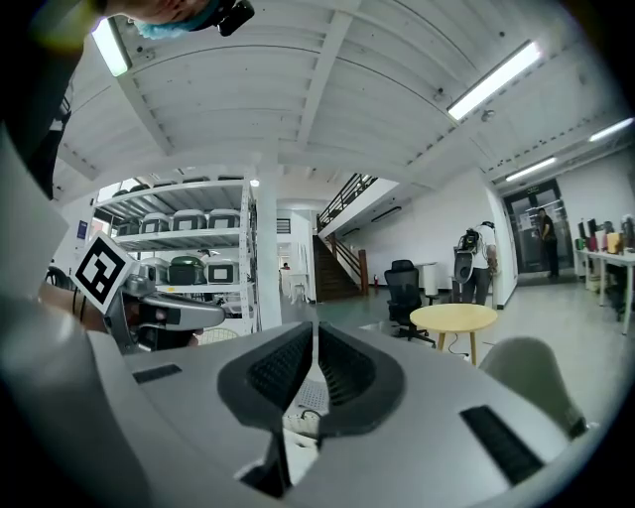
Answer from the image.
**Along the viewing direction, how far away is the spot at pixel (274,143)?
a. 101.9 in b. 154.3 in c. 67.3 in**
c

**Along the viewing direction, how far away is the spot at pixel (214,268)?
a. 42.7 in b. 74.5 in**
a

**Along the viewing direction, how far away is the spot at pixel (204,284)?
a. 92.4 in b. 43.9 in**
b

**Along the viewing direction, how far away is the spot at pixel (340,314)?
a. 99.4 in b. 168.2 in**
a

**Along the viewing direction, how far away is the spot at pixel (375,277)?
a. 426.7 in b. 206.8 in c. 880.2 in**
b

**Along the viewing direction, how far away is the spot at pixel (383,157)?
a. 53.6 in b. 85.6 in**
b

